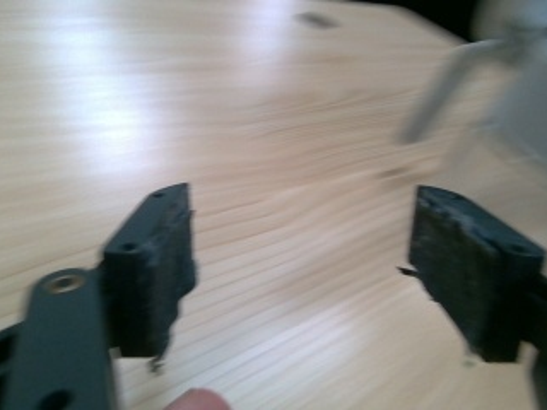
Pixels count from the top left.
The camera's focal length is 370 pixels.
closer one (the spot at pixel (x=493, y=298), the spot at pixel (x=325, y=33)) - the spot at pixel (x=493, y=298)
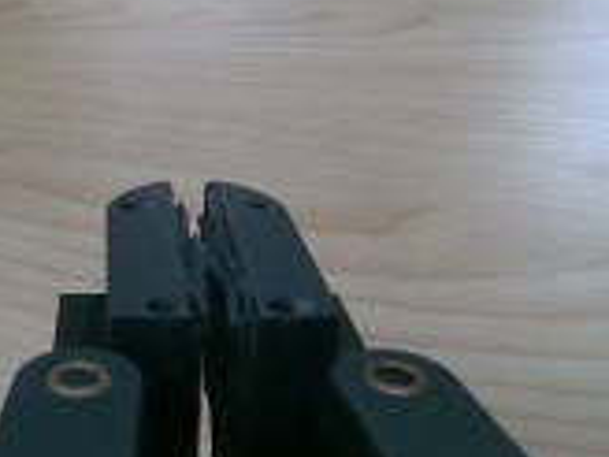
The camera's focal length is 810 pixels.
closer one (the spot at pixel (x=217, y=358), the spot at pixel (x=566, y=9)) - the spot at pixel (x=217, y=358)
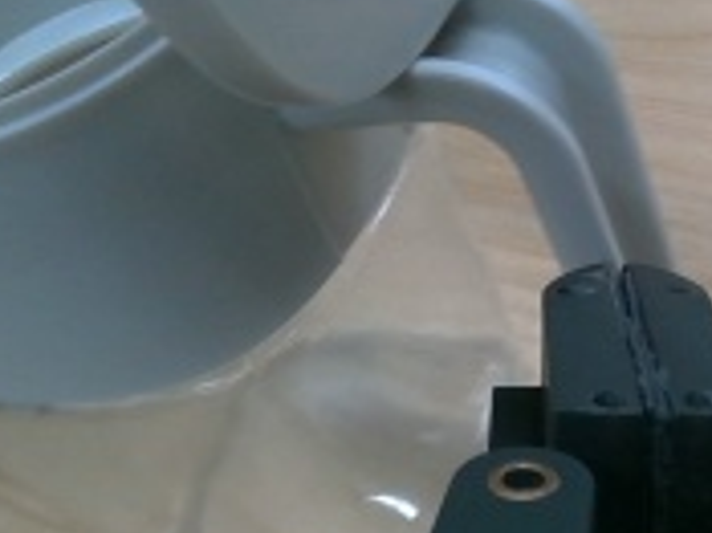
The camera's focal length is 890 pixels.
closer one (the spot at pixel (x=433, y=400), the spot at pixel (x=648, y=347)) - the spot at pixel (x=648, y=347)
